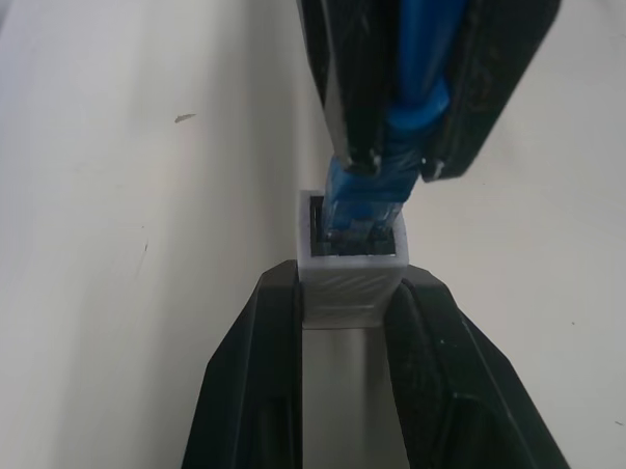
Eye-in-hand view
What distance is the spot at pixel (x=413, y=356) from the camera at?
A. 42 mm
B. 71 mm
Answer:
B
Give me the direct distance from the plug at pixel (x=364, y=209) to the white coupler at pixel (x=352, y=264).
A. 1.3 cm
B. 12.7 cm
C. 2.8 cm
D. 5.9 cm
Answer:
A
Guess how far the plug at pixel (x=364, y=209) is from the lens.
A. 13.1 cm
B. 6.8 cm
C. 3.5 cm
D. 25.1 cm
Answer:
B
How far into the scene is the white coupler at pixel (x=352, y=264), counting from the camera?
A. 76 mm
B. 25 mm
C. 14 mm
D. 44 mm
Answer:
A
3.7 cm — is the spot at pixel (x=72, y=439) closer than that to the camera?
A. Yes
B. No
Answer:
B
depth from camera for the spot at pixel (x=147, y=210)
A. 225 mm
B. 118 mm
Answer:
B
